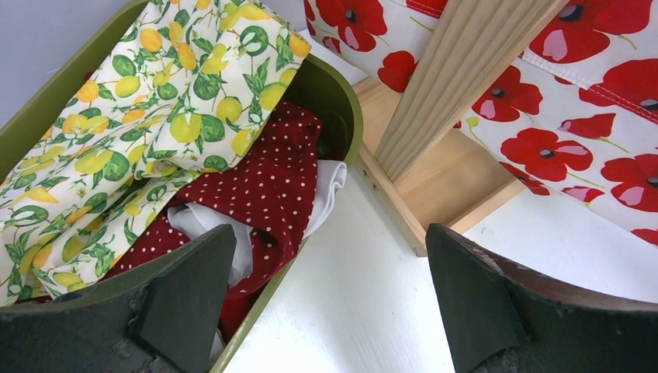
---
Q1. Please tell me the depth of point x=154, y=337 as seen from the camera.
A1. 82 mm.

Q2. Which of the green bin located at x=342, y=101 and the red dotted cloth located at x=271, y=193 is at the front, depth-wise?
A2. Going with the red dotted cloth.

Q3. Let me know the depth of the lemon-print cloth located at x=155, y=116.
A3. I'd say 276 mm.

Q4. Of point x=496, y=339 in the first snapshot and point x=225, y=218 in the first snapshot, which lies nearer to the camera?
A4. Point x=496, y=339 in the first snapshot.

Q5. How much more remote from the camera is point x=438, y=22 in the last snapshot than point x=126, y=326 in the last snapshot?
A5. 134 mm, approximately.

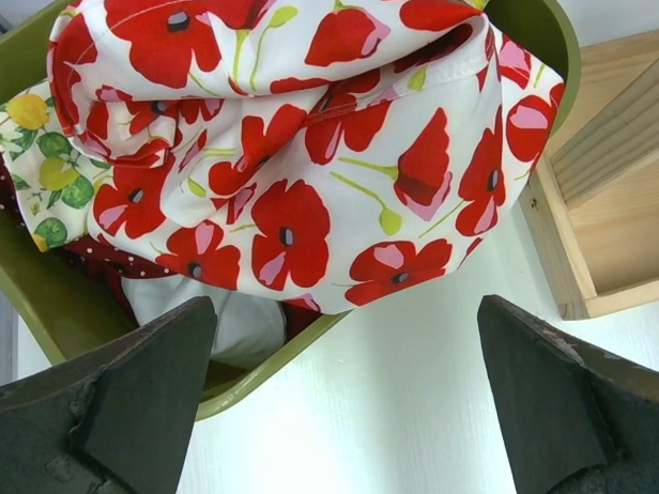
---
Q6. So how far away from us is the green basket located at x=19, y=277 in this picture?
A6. 279 mm from the camera.

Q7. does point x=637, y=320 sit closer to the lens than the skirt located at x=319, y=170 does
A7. nope

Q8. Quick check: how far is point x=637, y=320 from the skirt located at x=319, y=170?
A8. About 364 mm, straight-line.

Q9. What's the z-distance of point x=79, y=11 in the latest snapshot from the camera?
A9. Looks like 215 mm.

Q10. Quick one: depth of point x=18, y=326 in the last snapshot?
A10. Its depth is about 443 mm.

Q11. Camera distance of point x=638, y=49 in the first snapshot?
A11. It's 158 mm away.

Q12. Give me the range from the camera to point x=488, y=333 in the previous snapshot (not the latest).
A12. 90 mm or so.

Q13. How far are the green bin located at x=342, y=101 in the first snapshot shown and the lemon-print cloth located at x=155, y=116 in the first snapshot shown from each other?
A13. Roughly 164 mm in a straight line.

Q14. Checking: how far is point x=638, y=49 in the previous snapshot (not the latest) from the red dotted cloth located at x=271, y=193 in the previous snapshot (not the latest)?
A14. Around 223 mm, point to point.

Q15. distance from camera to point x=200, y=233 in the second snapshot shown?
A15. I'd say 280 mm.

